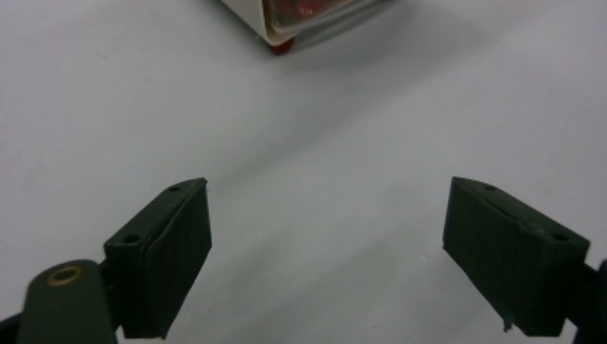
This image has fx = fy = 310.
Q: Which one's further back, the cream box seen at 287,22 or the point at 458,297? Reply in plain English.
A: The cream box seen at 287,22 is the more distant one.
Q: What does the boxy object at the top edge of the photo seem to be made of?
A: It seems to be made of plastic.
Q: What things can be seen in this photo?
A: The photo shows black gripper fingers, a white surface, and part of a cream box-like object with a see-through front and something red at its corner.
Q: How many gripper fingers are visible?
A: Two gripper fingers are visible.
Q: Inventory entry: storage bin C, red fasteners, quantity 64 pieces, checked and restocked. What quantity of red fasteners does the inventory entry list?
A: 64 pieces
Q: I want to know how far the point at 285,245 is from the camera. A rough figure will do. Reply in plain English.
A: Maybe 123 mm.
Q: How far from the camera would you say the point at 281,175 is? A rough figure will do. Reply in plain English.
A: About 140 mm.
